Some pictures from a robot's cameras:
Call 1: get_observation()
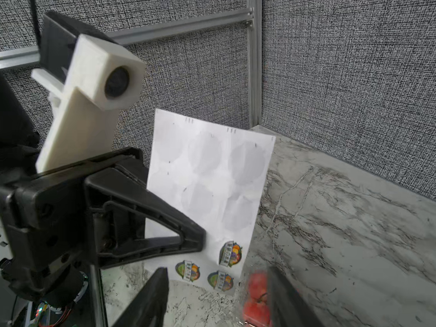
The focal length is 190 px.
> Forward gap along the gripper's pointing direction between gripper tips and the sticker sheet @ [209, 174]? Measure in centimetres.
4 centimeters
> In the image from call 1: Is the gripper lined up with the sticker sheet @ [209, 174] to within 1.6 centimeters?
No
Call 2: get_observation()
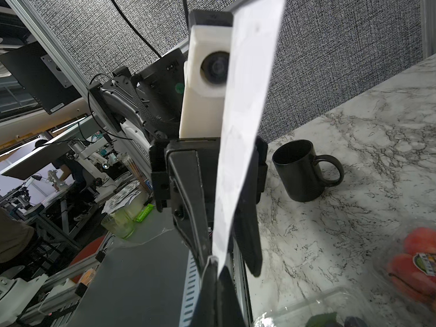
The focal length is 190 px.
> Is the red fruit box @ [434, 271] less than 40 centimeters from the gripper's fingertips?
Yes
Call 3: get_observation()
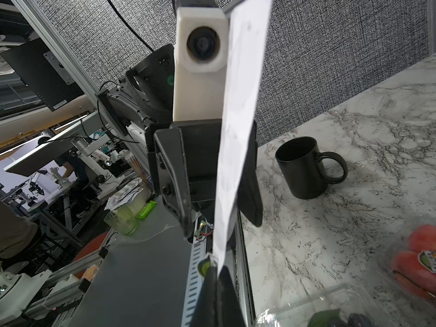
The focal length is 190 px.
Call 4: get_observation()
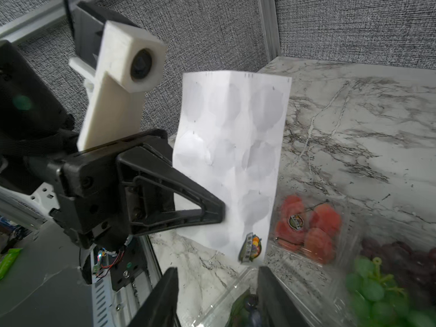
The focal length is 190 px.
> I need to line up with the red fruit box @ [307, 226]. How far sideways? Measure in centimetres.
14 centimeters right
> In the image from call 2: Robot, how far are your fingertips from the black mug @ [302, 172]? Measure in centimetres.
34 centimeters
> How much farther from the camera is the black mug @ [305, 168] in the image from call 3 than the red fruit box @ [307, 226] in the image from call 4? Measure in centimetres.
9 centimeters
